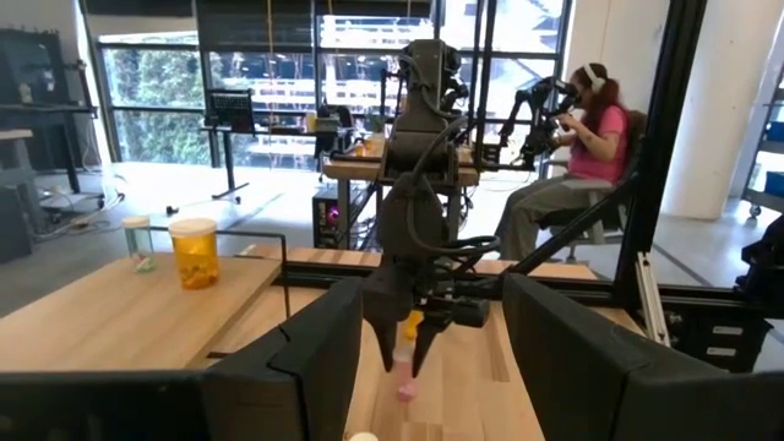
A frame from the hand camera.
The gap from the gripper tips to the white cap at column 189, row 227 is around 36.5 cm.
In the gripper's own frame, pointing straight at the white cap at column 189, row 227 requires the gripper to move down.
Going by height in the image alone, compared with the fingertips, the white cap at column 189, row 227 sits higher.
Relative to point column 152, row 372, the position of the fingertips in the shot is higher.
